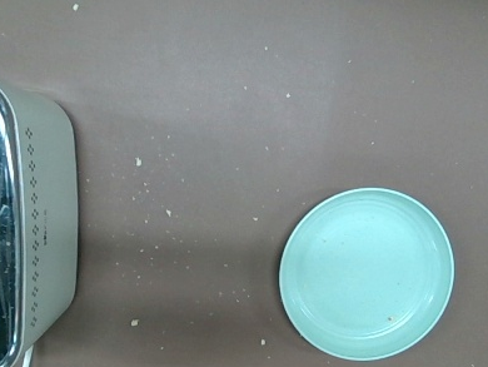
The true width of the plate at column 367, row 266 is 0.197 m.
